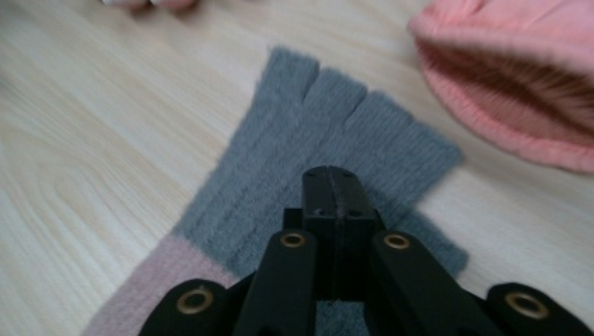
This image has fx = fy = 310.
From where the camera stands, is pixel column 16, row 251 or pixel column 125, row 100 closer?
Should be pixel column 16, row 251.
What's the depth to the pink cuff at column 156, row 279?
0.126 m.
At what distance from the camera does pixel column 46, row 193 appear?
Around 0.148 m.
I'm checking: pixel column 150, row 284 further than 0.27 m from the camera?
Nope.
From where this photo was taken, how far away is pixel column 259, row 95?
Depth: 0.156 m.
